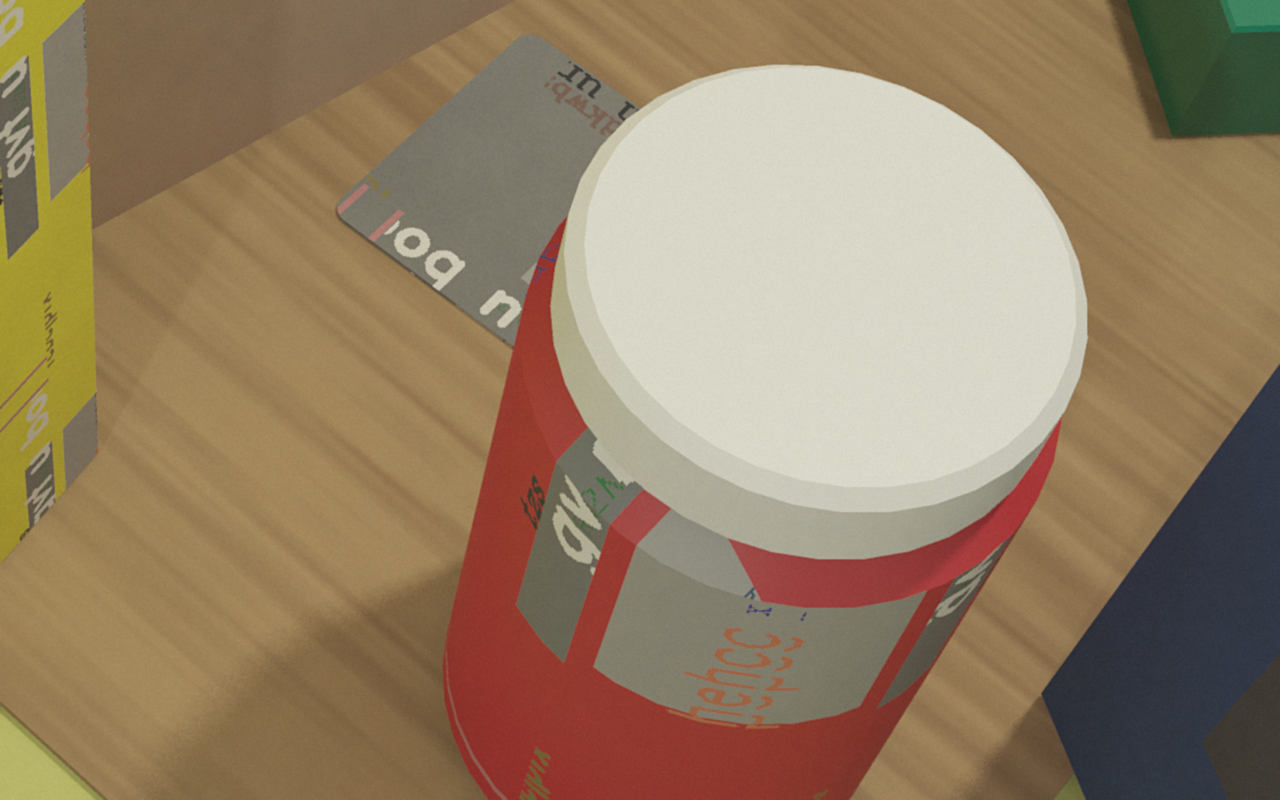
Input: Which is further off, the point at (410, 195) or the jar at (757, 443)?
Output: point at (410, 195)
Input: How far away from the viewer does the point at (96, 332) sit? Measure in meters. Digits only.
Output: 0.402
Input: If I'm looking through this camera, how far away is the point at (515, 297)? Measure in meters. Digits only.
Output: 0.418
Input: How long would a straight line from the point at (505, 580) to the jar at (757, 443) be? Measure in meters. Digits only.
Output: 0.061
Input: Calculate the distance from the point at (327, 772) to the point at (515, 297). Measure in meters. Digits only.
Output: 0.090
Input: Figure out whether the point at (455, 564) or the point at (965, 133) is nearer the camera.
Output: point at (965, 133)
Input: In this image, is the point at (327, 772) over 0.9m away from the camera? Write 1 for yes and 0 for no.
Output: 0
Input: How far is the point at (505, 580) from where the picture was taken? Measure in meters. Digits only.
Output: 0.322
